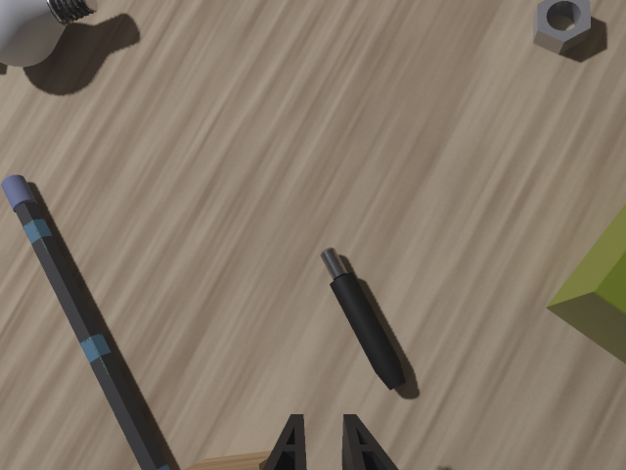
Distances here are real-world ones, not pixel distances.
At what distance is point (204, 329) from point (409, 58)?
0.120 metres

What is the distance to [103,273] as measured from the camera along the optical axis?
0.716ft

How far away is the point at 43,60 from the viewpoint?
241 mm

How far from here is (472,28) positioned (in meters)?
0.209

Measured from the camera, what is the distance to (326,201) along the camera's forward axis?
0.207m

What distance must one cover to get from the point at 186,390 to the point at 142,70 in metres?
0.124

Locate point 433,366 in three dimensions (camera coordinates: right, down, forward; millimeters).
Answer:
(39, 42, 191)

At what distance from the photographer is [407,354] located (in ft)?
0.633

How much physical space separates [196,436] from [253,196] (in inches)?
3.37

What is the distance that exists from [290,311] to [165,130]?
0.279 ft

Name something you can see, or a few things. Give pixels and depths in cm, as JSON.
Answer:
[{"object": "nut", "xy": [557, 36], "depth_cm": 19.5}, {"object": "pencil", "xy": [84, 325], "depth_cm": 20.7}, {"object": "bulb", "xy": [24, 26], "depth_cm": 21.6}, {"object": "plug", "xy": [364, 321], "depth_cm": 18.9}]

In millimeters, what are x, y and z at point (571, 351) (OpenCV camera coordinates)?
(79, 36, 184)

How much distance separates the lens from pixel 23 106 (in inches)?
9.39

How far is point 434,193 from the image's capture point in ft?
0.660

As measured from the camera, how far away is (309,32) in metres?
0.221
